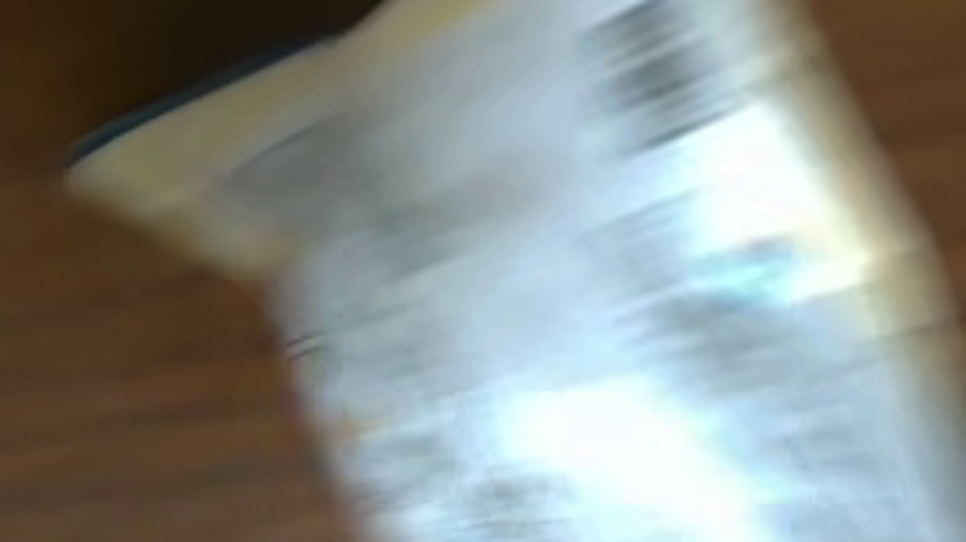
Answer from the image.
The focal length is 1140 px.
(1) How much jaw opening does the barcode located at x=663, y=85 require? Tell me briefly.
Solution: The width across the barcode located at x=663, y=85 works out to 2.1cm.
